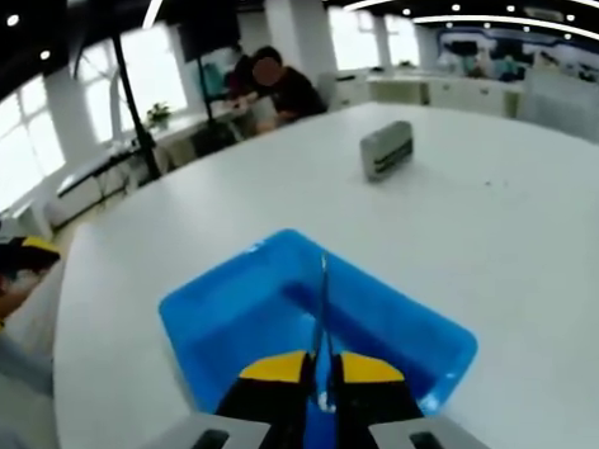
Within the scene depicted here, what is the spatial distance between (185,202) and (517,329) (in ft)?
1.680

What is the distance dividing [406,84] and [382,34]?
315.5 centimetres

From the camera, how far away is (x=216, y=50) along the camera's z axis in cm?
140.3

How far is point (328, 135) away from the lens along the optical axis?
66.7 centimetres

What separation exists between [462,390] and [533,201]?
0.940 ft

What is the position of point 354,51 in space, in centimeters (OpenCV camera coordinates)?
(100.8, -335.7, 433.5)

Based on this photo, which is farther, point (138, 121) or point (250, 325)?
point (138, 121)

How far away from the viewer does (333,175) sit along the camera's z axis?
1.422 feet

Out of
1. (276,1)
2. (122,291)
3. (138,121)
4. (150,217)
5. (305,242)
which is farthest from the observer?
(276,1)

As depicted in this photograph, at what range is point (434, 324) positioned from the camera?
0.119m

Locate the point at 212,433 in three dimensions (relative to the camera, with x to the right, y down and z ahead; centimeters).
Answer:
(-2.3, 5.3, 5.1)

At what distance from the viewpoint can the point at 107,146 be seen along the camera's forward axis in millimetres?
2998

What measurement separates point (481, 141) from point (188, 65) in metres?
4.182

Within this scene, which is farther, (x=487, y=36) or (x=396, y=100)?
(x=487, y=36)

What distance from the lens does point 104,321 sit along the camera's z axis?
0.765ft

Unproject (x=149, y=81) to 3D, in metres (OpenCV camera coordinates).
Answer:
(-2.227, -2.041, 3.052)

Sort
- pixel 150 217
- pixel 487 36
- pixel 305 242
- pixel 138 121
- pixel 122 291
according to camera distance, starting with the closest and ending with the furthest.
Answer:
pixel 305 242 < pixel 122 291 < pixel 150 217 < pixel 138 121 < pixel 487 36

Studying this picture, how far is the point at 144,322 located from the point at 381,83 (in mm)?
3270

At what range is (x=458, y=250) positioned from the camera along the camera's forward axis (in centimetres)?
22.8

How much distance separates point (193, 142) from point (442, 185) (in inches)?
98.90

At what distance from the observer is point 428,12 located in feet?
13.203

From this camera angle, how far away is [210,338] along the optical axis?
19.4cm
